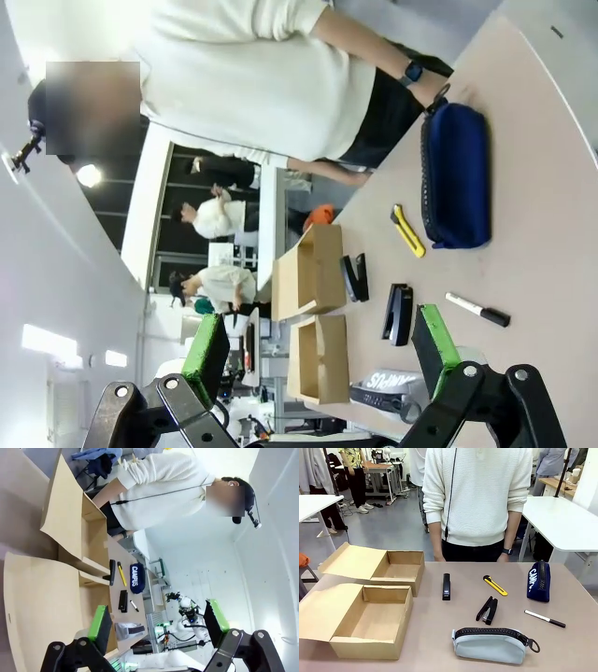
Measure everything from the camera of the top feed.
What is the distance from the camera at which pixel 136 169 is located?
5.312 meters

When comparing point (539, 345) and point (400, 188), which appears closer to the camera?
point (539, 345)

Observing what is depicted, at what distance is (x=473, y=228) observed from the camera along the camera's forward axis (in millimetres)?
426

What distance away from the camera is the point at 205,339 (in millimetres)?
118

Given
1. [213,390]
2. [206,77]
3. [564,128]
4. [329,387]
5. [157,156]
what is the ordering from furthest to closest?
[157,156]
[329,387]
[206,77]
[564,128]
[213,390]

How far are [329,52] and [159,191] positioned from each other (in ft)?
17.856

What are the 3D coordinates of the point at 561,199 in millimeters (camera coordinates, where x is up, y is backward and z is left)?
(38, -303, -299)

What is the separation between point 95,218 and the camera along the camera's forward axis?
135.69 inches

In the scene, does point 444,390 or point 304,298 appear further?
point 304,298

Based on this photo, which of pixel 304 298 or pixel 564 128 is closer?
pixel 564 128

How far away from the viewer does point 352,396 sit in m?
0.621

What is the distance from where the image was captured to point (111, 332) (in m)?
3.925

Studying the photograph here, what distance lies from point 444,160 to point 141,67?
2.204 ft

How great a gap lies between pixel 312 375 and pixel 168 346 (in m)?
5.541

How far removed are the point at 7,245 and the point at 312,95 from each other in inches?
89.04

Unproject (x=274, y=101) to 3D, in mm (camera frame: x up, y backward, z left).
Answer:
(293, -719, 54)

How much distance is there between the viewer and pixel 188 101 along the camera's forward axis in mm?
725

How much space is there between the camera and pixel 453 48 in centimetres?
152.1

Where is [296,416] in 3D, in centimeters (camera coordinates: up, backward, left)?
(-143.1, -241.2, 1.5)

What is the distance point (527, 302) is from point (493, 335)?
0.075 meters

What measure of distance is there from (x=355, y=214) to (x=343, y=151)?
176 mm

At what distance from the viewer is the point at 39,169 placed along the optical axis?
208.6 cm

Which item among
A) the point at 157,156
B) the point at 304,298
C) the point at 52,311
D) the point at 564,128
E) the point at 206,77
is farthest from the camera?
the point at 157,156
